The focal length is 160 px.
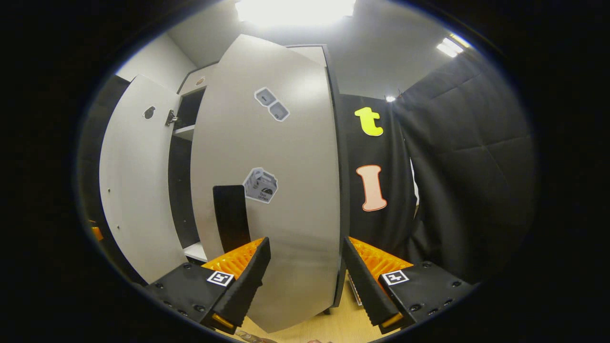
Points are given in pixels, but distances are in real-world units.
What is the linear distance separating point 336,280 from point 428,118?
1.025m

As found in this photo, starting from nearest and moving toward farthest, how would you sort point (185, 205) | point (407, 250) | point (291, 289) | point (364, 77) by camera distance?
point (291, 289) < point (185, 205) < point (407, 250) < point (364, 77)

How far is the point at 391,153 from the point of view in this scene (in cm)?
92.7

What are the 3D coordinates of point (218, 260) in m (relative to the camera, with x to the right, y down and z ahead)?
(-0.069, 0.076, 0.086)

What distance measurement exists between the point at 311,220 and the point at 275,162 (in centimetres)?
13.5

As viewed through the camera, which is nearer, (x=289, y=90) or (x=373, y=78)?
(x=289, y=90)

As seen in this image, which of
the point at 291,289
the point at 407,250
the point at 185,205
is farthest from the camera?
the point at 407,250

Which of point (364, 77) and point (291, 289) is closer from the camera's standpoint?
point (291, 289)

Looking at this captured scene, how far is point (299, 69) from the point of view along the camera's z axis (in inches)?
10.93

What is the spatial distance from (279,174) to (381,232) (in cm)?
87.6

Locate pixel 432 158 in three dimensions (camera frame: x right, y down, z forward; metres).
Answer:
(0.743, -0.107, 0.653)

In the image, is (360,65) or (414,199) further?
(360,65)

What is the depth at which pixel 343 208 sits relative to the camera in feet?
0.917

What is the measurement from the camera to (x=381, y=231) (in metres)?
0.819

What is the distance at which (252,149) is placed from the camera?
0.251 metres

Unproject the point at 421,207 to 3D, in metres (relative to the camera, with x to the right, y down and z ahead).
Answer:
(0.777, 0.253, 0.787)

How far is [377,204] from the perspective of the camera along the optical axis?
0.837 m

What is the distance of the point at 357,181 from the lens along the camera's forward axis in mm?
843

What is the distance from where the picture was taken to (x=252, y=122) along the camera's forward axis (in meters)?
0.253

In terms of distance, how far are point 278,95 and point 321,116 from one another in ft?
0.335

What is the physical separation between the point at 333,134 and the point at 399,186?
0.841m

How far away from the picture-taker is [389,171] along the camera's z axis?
90.8 centimetres

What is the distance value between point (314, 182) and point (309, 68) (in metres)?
0.310
